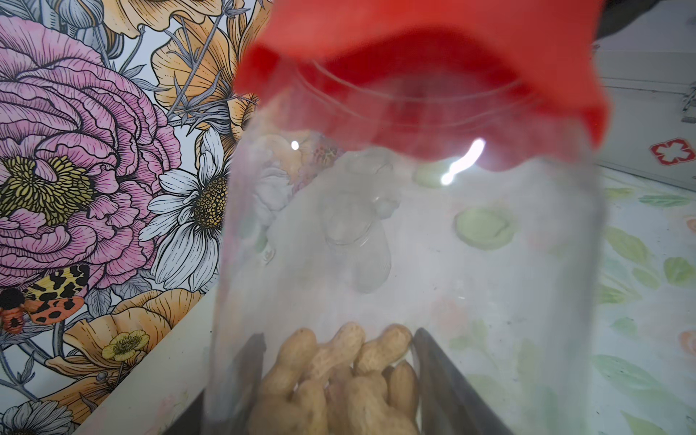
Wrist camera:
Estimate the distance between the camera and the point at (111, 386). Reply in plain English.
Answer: About 434 mm from the camera.
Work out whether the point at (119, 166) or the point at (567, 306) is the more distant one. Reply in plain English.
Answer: The point at (119, 166) is further.
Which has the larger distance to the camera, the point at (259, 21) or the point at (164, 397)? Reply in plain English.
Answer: The farther one is the point at (259, 21).
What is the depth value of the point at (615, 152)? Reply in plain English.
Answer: The point at (615, 152) sits about 371 mm away.
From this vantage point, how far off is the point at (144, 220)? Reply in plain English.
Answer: The point at (144, 220) sits about 414 mm away.
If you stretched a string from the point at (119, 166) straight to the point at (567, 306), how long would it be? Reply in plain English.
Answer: Just about 644 mm.
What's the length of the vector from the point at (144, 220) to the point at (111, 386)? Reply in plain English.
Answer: approx 290 mm
